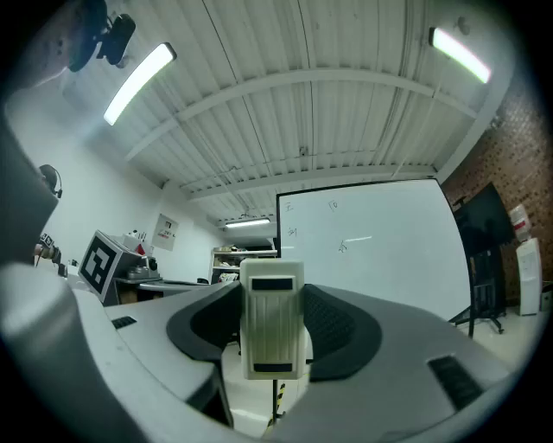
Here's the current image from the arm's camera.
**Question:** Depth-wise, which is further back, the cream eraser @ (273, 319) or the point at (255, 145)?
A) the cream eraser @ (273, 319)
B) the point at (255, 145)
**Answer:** B

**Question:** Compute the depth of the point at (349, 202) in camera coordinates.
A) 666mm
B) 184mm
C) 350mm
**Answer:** A

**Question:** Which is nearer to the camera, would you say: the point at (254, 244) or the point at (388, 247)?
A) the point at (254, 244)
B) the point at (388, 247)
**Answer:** B

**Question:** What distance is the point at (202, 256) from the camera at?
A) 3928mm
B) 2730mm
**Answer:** B

